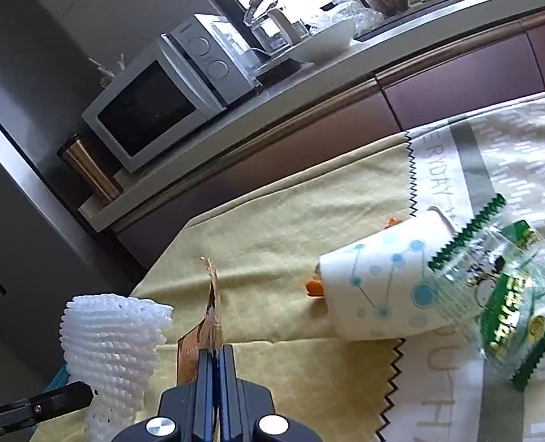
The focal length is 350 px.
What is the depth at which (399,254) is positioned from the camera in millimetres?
168

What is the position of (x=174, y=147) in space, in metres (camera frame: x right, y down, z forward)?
(-0.245, -0.195, 0.860)

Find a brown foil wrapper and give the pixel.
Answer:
(203, 340)

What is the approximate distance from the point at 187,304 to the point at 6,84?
91.2 cm

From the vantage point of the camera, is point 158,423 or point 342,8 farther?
point 342,8

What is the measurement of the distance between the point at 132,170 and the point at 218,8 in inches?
25.86

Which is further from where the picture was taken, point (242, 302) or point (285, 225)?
point (285, 225)

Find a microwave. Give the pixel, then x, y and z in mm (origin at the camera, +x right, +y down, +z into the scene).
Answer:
[164,91], at (-256, -331, 801)

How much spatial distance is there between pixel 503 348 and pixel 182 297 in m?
0.315

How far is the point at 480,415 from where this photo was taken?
0.389 feet

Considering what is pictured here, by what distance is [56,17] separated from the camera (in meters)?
1.010

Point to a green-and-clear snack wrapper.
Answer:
(509, 290)

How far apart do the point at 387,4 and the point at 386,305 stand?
1007 mm

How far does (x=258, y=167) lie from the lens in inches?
26.99

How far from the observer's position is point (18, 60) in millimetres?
793

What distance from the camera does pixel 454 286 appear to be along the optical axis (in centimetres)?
12.6

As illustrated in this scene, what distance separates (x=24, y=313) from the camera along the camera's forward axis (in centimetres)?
97.1

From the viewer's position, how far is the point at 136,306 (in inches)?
8.04

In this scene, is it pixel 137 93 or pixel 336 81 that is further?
pixel 137 93

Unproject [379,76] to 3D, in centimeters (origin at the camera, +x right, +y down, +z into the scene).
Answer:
(19.6, -25.9, 56.1)

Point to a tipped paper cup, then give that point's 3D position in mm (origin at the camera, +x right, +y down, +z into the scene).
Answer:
[379,278], at (54, 27, 166)
